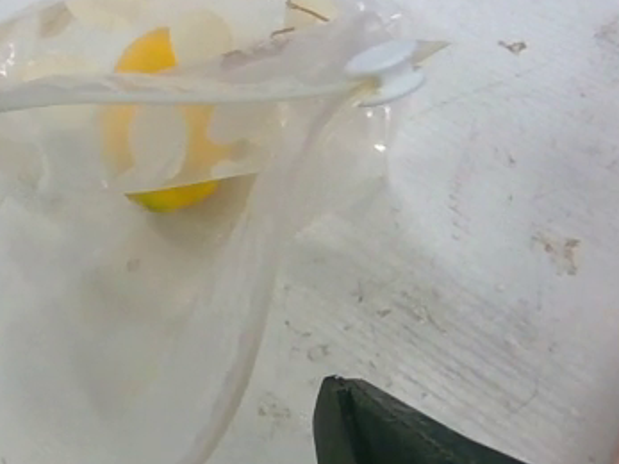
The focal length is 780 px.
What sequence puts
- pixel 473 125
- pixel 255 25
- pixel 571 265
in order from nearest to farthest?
pixel 255 25, pixel 571 265, pixel 473 125

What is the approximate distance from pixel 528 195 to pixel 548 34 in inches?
2.95

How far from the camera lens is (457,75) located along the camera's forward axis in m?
0.380

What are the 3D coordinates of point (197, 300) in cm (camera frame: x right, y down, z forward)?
(-5.3, 3.2, 36.5)

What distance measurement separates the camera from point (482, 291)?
0.349 metres

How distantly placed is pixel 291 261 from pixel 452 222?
7.1cm

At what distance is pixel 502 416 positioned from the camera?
0.332 metres

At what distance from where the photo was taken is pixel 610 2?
37.9 centimetres

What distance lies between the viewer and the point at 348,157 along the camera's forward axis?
0.376 meters

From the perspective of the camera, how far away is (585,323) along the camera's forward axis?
339 mm

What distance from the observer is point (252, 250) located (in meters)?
0.369

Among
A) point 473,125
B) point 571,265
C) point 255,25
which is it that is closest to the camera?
point 255,25

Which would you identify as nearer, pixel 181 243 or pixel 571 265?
pixel 571 265

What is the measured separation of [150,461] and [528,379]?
16.4 centimetres

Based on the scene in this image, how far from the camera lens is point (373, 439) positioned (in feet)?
0.394

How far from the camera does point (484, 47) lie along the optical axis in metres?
0.382

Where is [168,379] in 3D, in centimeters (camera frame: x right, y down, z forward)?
(-6.5, 6.9, 35.5)

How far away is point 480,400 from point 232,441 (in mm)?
105

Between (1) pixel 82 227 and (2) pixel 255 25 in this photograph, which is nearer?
(2) pixel 255 25

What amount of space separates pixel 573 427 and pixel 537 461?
1.9cm

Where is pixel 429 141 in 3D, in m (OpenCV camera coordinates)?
(0.051, -0.040, 0.372)

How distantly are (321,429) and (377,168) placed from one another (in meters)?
0.233
